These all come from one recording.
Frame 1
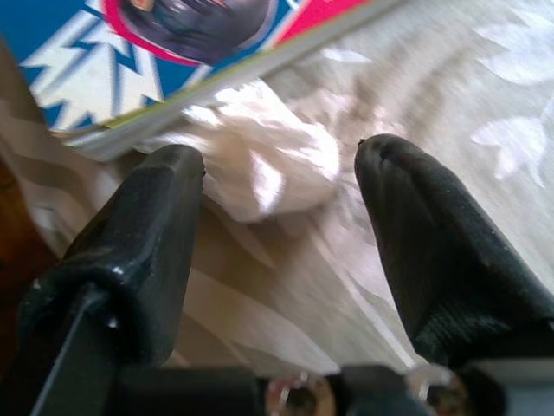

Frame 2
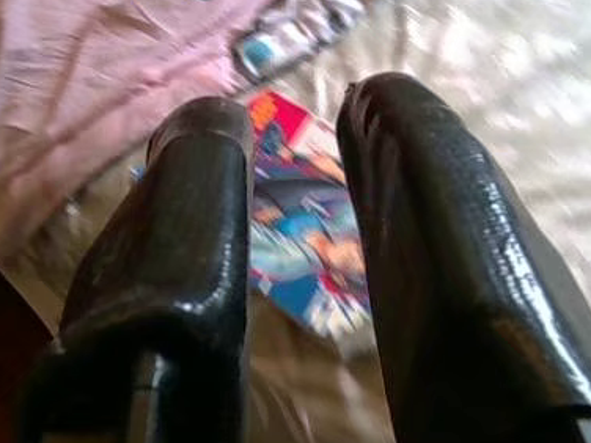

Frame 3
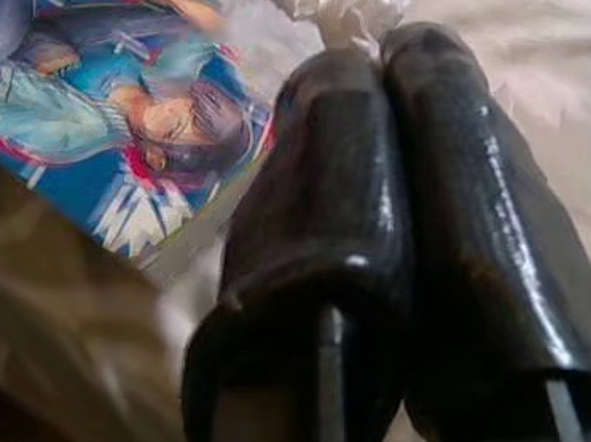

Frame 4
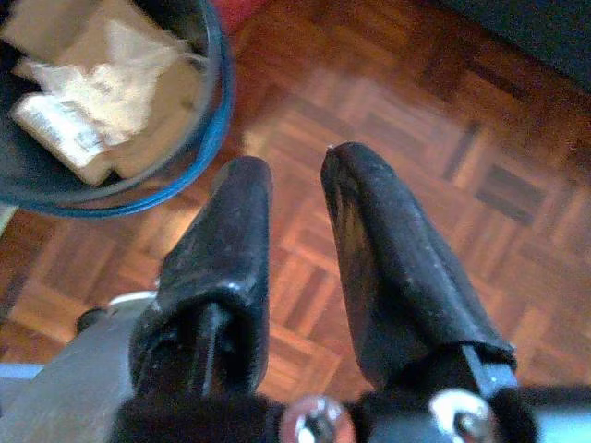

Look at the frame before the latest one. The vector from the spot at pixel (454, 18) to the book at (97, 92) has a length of 174 millimetres.
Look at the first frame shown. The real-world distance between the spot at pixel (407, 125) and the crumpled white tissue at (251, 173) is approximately 58 millimetres.
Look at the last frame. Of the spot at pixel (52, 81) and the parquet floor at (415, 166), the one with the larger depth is the parquet floor at (415, 166).
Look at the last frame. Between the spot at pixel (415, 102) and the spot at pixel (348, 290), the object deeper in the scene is the spot at pixel (415, 102).
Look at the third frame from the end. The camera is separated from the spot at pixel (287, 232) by 426 millimetres.
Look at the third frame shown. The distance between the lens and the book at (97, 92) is 277 millimetres.
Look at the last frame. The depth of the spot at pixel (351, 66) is 664 millimetres.
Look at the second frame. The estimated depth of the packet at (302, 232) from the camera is 423 millimetres.
